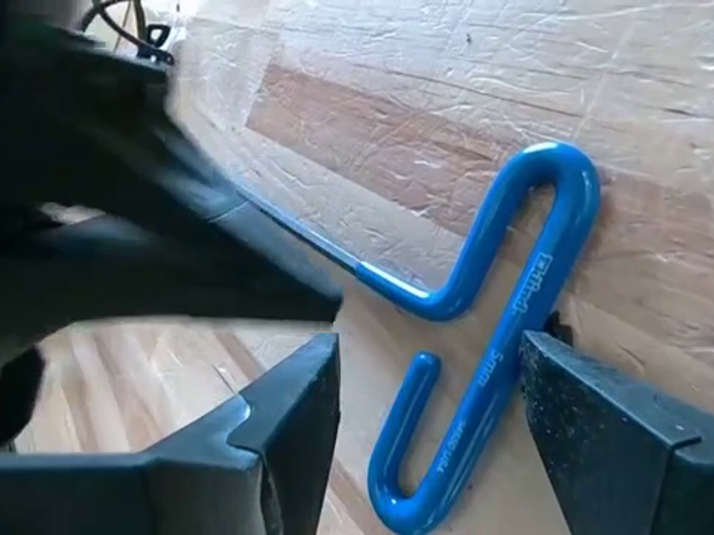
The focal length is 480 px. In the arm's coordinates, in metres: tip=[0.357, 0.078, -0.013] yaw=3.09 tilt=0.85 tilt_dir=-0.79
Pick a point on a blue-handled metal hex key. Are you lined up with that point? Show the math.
Blue-handled metal hex key: pixel (506, 341)
Going straight down, the gripper lands at: (469, 352)
Error right in the image ≈ 0.012 m
Error up in the image ≈ 0.003 m
Image right, in the arm's axes = (cos(yaw), sin(yaw)) = (cos(3.09), sin(3.09)) = (-0.999, 0.052)
Image up, in the arm's axes = (-sin(yaw), cos(yaw)) = (-0.052, -0.999)
Move = error right · image right + error up · image up = 0.012 · (-0.999, 0.052) + 0.003 · (-0.052, -0.999) = (-0.012, -0.002) m
Target = tip + move = (0.357, 0.078) + (-0.012, -0.002) = (0.345, 0.076) m
Distance to move = √((-0.012)² + (-0.002)²) = 0.012 m
Lined up (within 0.02 m)? 0.012 < 0.02, so yes
